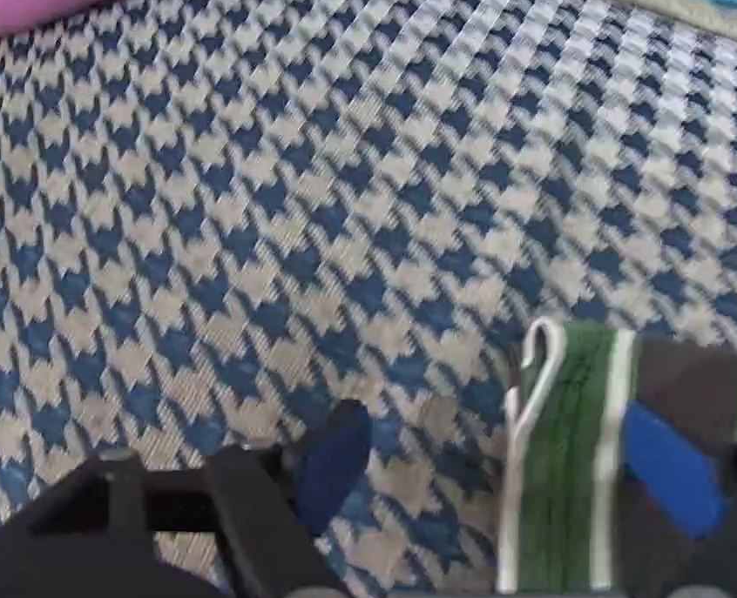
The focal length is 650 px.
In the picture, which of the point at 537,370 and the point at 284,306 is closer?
the point at 537,370

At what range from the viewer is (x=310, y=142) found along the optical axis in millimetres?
249

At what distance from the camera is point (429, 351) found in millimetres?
197

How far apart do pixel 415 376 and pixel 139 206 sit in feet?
0.400

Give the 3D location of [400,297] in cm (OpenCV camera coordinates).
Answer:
(1.0, -0.1, 21.1)

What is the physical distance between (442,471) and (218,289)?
0.310 ft

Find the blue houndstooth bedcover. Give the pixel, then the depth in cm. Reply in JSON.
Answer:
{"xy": [233, 184], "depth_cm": 23.8}

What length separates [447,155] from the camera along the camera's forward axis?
0.246m

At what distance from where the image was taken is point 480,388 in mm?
189

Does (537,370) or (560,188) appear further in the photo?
(560,188)

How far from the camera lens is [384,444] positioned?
0.593 ft

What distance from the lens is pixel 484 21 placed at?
0.292 metres

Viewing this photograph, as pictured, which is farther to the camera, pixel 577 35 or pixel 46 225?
pixel 577 35

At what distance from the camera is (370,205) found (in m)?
0.231

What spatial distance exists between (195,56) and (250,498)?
247mm

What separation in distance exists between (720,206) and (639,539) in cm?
14.2

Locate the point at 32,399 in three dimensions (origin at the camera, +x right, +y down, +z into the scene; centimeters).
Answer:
(-11.0, 3.3, 18.8)

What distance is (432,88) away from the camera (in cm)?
26.4
